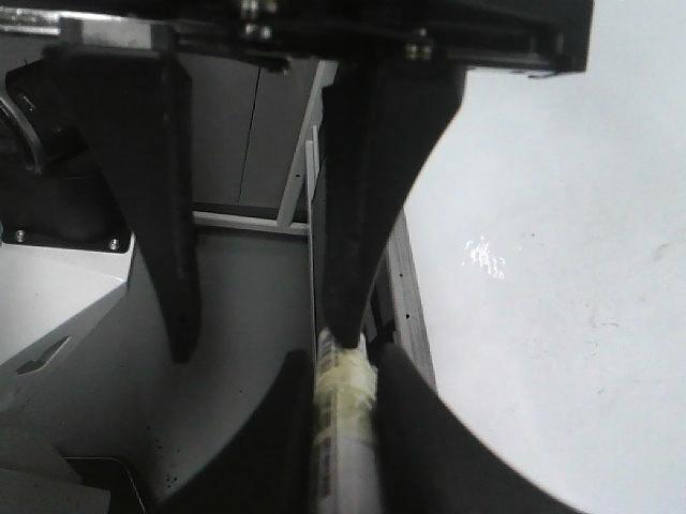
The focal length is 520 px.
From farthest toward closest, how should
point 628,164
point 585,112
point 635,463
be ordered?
1. point 585,112
2. point 628,164
3. point 635,463

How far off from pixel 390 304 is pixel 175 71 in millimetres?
298

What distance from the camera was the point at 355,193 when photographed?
0.122 m

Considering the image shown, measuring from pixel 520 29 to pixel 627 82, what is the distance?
0.953 ft

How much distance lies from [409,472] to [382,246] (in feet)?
0.198

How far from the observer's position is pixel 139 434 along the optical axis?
104.5 cm

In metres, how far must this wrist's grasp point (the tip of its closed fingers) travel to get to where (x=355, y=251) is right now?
0.032

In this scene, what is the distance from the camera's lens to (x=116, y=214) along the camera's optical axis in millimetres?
417

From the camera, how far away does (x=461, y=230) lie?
14.79 inches

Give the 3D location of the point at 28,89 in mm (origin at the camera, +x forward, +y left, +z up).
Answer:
(318, 191, 94)

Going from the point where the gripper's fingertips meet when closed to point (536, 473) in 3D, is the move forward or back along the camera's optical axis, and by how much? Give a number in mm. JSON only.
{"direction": "forward", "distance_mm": 160}

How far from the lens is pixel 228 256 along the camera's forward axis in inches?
52.84

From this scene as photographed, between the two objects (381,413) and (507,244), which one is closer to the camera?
(381,413)

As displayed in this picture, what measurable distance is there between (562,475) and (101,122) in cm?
27.1

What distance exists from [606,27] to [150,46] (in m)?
0.402

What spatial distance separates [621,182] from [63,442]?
3.502 ft

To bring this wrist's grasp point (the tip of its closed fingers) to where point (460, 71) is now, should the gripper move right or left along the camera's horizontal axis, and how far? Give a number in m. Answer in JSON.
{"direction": "right", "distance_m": 0.023}

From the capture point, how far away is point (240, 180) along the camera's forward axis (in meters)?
1.274

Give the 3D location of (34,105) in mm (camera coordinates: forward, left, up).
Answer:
(319, 189, 85)

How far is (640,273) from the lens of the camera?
11.79 inches

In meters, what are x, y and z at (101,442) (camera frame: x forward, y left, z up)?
(1.021, 0.474, -0.380)

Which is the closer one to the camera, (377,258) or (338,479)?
(338,479)

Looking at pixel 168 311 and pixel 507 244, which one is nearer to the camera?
pixel 168 311

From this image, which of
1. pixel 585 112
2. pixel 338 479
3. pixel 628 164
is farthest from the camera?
pixel 585 112

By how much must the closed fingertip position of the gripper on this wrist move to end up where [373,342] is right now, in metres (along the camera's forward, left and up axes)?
(0.332, -0.022, -0.051)

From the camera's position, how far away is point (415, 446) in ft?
0.248

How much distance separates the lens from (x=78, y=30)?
9.2 centimetres
